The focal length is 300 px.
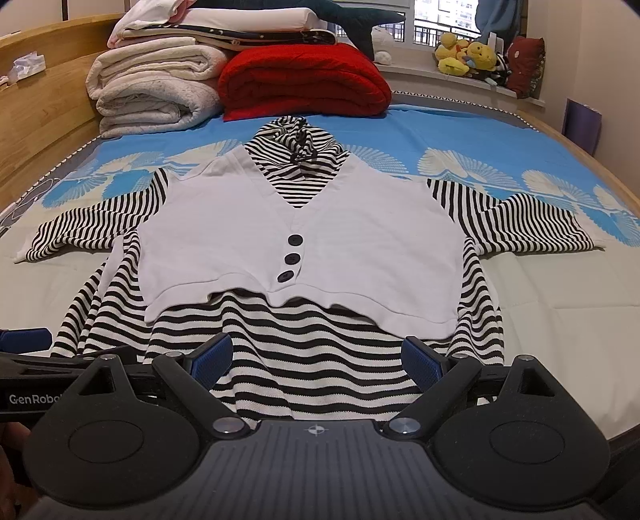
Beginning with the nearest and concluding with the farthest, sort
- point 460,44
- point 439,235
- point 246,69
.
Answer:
point 439,235 < point 246,69 < point 460,44

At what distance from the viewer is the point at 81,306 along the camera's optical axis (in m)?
0.280

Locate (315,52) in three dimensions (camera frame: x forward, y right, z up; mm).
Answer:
(762, -8, 674)

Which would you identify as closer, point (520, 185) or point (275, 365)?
point (275, 365)

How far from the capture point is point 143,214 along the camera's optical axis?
469 mm

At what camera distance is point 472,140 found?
0.780m

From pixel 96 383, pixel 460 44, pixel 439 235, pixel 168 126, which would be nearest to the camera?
pixel 96 383

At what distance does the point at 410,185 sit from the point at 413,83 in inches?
41.59

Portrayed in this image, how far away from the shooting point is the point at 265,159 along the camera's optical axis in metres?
0.579

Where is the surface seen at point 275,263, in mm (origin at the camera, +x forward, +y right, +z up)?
(379, -53, 6)

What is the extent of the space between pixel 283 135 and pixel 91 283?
0.513m

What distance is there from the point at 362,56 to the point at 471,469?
112.3 cm

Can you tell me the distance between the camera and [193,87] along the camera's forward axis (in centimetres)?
81.2

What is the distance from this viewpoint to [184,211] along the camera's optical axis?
48.2 centimetres

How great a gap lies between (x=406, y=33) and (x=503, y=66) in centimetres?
88.6

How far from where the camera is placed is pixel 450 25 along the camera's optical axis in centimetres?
149.4

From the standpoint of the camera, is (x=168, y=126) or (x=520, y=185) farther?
(x=168, y=126)

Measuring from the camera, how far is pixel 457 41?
1.137 meters

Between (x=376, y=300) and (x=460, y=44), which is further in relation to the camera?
(x=460, y=44)

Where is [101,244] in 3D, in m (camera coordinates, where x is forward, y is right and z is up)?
(0.407, -0.364, 0.040)

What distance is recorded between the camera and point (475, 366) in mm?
79

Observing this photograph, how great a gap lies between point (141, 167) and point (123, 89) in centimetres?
48.3

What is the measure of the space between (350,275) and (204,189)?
34.5 cm
